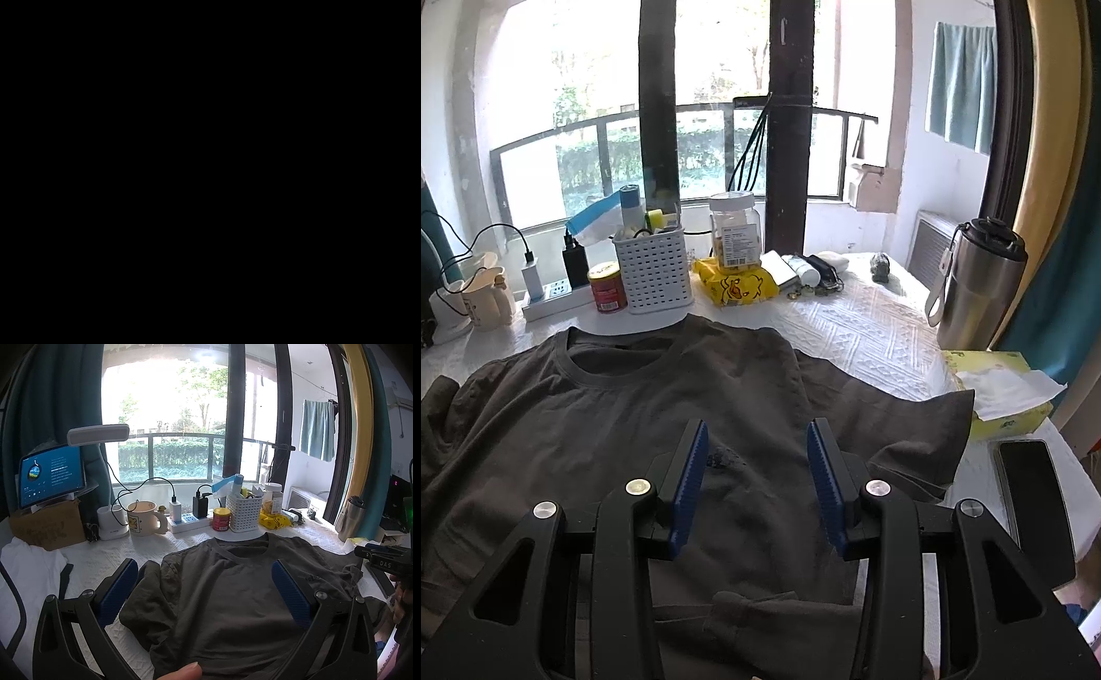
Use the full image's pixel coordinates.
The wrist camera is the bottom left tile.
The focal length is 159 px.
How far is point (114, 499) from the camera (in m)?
0.481
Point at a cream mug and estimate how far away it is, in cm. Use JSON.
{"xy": [143, 518], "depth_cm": 43.5}
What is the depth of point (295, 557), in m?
0.360
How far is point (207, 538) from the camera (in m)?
0.470
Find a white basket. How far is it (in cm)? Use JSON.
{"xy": [244, 512], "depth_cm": 47.8}
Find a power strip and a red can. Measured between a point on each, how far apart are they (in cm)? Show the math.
Power strip: pixel (188, 521), depth ≈ 50.7 cm
Red can: pixel (221, 519), depth ≈ 49.1 cm
Offset in the image plane ≈ 10.4 cm
Depth offset = 50.7 - 49.1 = 1.6 cm
Straight-line distance = √(offset in the image plane² + depth offset²) = √(10.4² + 1.6²) = 10.5 cm
